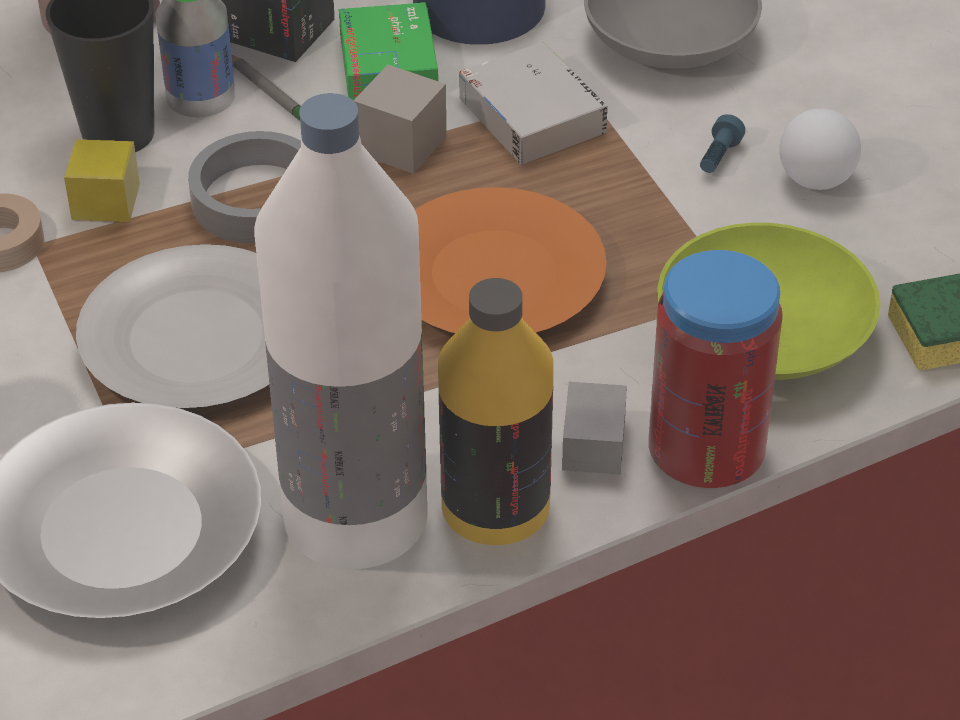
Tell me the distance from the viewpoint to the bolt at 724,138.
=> 1.59 m
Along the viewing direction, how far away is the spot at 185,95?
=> 1.62 m
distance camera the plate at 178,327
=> 1.47 m
